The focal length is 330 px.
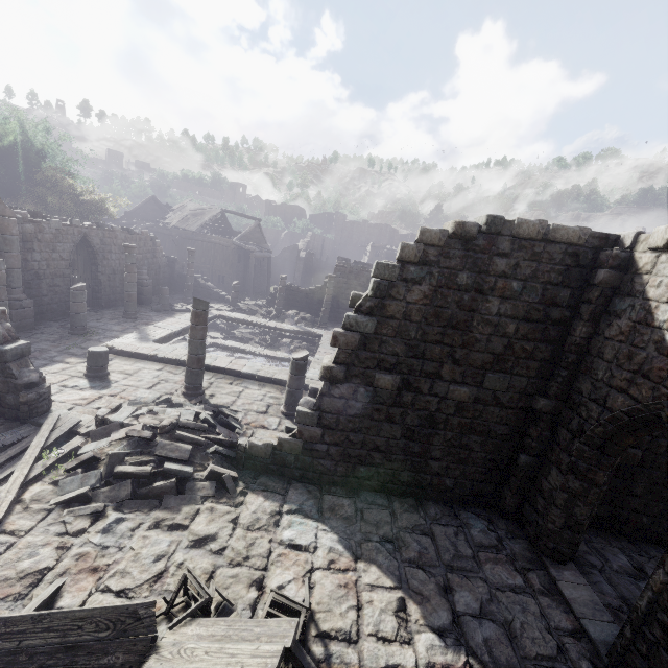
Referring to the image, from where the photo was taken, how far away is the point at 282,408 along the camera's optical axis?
11.5 metres

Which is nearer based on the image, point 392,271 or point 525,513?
point 392,271

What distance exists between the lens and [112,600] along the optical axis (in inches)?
199

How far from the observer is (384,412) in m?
7.96

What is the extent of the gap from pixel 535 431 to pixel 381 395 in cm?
356

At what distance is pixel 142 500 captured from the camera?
682cm

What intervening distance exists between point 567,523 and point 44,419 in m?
12.4

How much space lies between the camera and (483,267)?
701cm

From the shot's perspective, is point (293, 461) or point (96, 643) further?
point (293, 461)

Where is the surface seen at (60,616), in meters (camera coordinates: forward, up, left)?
(4.27, -3.61, 3.50)

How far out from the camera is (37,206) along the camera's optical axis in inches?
907

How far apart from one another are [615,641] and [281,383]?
35.8 ft

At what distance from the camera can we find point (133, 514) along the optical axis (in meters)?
6.55

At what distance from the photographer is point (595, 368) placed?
21.7 feet

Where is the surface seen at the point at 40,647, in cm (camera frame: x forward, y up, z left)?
(415, -390, 365)

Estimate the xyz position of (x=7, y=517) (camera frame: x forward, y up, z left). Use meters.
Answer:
(5.98, -3.28, 5.84)

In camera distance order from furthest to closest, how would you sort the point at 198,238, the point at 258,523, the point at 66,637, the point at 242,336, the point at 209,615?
the point at 198,238 → the point at 242,336 → the point at 258,523 → the point at 209,615 → the point at 66,637

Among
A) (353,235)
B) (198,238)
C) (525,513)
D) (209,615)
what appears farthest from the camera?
(353,235)

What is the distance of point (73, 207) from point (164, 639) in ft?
94.6

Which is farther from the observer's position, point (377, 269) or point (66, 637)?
point (377, 269)

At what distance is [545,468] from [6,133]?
3715 centimetres

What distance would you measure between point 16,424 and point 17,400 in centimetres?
60

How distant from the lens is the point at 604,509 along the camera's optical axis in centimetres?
836
